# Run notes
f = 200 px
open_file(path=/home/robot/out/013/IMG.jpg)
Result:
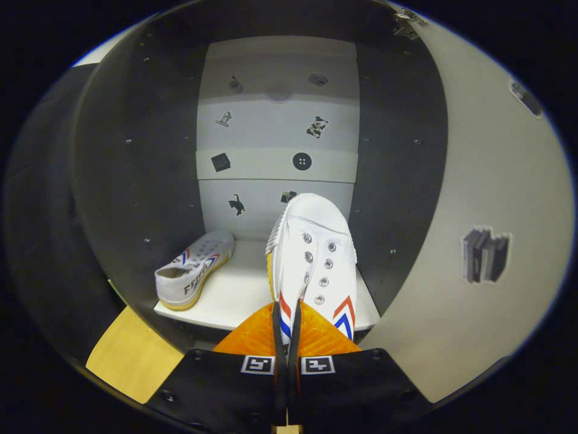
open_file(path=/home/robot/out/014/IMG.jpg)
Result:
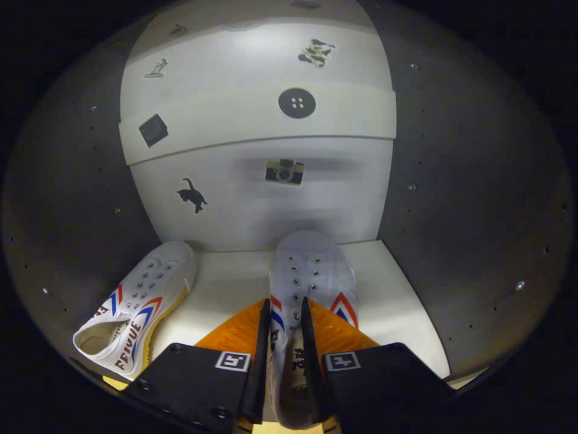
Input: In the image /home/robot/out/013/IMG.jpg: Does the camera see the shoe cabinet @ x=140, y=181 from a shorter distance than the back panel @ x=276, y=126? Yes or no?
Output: Yes.
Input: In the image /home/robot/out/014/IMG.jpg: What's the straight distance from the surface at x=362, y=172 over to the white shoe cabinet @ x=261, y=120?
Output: 5.7 inches.
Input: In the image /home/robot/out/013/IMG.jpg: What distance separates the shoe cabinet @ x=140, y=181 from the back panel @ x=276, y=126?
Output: 11.7 inches.
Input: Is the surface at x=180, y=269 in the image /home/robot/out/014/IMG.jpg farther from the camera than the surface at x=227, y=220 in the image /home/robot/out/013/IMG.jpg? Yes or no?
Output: No.
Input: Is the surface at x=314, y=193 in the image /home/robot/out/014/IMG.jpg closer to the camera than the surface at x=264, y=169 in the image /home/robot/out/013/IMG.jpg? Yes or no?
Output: Yes.
